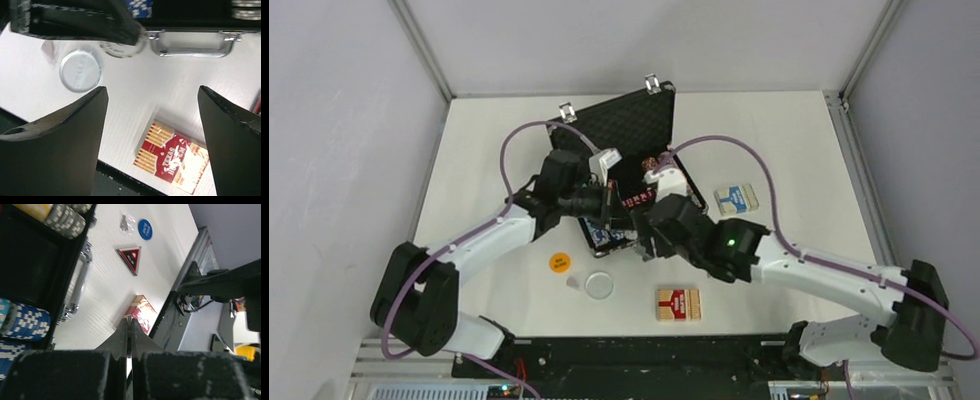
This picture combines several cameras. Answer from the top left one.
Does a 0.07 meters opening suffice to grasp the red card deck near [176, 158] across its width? no
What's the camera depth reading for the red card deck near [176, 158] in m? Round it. approx. 0.29 meters
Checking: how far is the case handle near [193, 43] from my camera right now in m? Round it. approx. 0.31 meters
